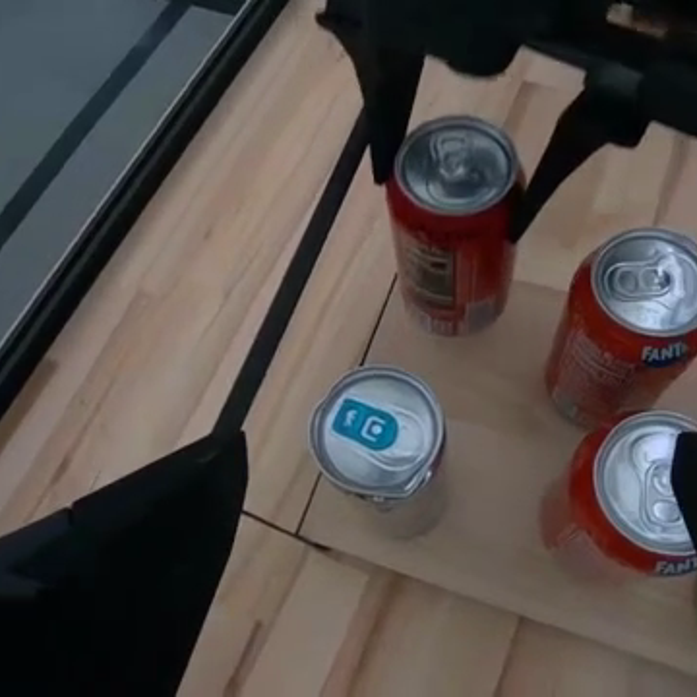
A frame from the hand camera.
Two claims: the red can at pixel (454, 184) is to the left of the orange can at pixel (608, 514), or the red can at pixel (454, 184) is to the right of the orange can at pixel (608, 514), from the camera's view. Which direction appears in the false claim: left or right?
right
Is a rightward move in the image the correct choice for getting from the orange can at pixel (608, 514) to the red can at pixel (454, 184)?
no
